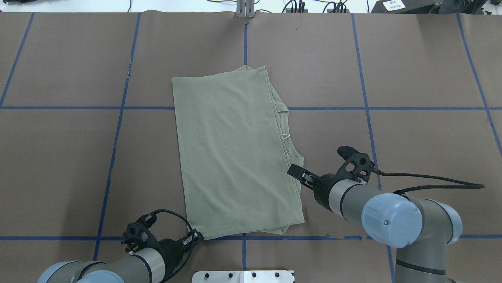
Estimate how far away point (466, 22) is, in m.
1.032
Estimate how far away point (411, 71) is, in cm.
95.5
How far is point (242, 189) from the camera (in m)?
0.791
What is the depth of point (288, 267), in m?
0.731
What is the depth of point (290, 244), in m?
0.756
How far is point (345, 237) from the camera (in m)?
0.761
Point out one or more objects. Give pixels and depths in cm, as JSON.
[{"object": "green long-sleeve shirt", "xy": [237, 153], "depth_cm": 83.2}, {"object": "aluminium frame post", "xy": [245, 8], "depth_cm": 99.3}]
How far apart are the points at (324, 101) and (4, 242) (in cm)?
100.6
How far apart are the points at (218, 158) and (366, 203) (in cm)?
47.8
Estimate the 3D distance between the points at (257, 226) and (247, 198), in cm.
8.3
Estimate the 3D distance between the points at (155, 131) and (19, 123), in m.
0.429
